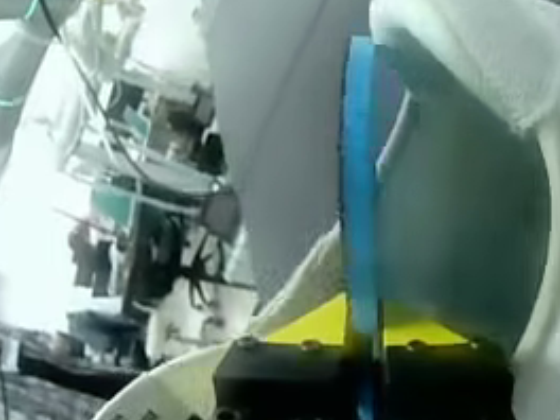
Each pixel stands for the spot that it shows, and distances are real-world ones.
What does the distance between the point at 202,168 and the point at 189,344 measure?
149.7cm

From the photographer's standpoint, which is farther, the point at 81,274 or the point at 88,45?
the point at 81,274

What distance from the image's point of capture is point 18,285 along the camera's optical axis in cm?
408.0

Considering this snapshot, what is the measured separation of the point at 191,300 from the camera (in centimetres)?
362.2

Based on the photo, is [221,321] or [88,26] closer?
[88,26]

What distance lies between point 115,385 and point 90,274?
1.617m

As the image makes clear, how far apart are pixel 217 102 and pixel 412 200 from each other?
2.908ft

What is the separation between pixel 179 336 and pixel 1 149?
314.1 centimetres

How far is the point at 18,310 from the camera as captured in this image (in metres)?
4.122

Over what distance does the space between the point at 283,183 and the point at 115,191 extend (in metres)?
2.071

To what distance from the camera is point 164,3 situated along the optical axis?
13.297ft

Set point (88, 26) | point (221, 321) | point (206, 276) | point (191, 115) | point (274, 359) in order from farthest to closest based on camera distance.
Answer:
point (191, 115) > point (221, 321) > point (206, 276) > point (88, 26) > point (274, 359)

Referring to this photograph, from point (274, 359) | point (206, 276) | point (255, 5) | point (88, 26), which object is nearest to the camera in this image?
point (274, 359)

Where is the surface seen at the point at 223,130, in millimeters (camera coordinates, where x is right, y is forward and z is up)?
(-103, 795, 139)

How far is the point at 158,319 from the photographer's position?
313.9 centimetres

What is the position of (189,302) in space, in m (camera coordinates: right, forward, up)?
(-0.765, 3.654, -0.775)

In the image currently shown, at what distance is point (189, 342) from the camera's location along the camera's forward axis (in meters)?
3.328

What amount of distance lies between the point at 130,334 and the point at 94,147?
237.2cm

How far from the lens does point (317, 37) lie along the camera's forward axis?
47.1 cm

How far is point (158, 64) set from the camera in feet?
13.279

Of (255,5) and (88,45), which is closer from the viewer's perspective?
(255,5)

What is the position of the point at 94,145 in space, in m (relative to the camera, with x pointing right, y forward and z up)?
(-0.916, 2.048, 0.277)

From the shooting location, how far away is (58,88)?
1696mm
